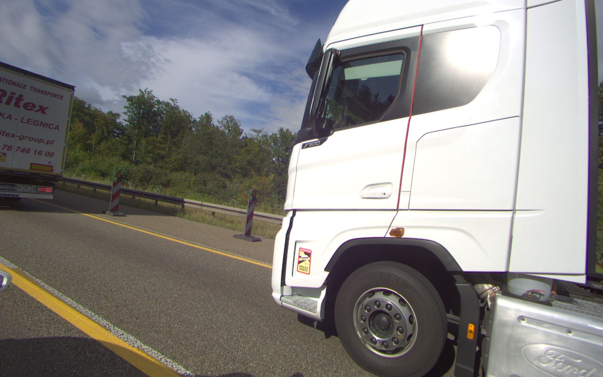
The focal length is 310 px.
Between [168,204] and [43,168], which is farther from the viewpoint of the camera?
[168,204]

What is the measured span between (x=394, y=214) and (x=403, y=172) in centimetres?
37

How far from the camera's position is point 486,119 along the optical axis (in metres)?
2.46

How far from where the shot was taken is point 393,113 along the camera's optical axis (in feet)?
9.15

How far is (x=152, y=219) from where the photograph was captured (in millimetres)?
11182

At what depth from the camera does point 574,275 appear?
2.10 meters

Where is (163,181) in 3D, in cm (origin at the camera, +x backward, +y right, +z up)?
(-2921, -1313, 139)

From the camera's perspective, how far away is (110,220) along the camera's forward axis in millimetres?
10049

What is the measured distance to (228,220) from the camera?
42.2ft

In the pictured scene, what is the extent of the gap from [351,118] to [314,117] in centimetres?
42

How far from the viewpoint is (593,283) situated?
2.06 metres

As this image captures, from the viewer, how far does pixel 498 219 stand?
7.79ft

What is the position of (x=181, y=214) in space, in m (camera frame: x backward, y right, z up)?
(-13.45, -5.26, -0.71)

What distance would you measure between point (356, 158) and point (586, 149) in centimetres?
167

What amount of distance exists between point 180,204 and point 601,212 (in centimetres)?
1367

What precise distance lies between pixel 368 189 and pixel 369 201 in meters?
0.11

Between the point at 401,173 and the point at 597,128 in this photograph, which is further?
the point at 401,173

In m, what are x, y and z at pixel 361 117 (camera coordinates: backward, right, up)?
(-2.95, 0.55, 0.73)

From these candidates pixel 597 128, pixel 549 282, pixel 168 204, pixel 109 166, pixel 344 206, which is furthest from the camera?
pixel 109 166

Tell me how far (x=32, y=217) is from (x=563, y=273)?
1107cm

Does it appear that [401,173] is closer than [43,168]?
Yes

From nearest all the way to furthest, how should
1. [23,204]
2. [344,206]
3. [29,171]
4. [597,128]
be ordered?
[597,128] → [344,206] → [29,171] → [23,204]

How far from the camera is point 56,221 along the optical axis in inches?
328
